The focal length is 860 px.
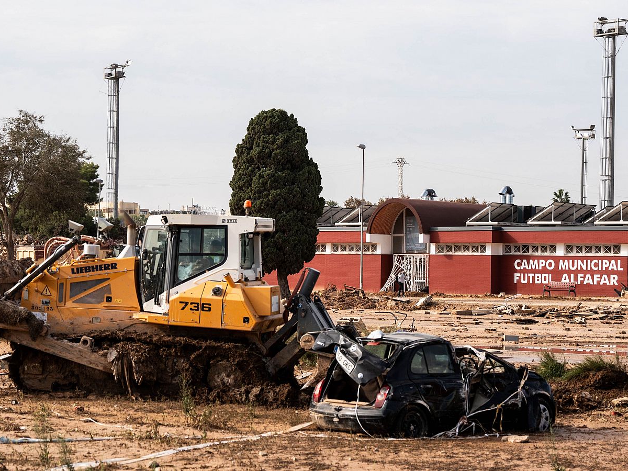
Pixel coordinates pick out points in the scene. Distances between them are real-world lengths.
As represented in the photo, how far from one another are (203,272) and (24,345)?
3.43 metres

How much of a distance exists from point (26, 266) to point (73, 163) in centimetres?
3655

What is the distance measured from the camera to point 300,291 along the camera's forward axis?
48.4ft

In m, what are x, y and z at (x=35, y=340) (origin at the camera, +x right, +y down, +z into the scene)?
(-4.75, 1.80, 14.56)

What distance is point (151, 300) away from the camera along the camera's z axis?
48.5 ft

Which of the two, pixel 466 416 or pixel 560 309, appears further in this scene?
pixel 560 309

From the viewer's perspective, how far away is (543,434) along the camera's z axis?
12.1 metres

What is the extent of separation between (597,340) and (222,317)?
1625cm

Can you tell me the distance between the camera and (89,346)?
576 inches

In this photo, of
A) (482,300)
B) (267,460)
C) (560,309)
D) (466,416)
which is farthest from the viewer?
(482,300)

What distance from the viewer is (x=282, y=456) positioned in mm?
10153

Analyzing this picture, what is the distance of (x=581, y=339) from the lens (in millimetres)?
26755

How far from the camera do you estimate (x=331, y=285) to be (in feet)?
172

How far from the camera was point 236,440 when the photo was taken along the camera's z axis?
1111cm

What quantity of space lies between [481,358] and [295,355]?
339cm

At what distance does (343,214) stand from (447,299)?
1431 cm

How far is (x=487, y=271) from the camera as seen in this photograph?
48085mm

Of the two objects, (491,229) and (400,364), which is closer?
(400,364)

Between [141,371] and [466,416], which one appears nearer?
[466,416]

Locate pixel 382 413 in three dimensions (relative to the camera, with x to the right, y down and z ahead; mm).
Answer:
(894, 2309, 11144)

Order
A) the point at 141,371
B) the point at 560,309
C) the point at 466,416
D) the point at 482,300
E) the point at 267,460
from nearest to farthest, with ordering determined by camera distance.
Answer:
the point at 267,460, the point at 466,416, the point at 141,371, the point at 560,309, the point at 482,300

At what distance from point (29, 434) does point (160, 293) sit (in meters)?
3.91

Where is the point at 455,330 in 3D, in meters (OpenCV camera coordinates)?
(4.78, 3.21, 29.01)
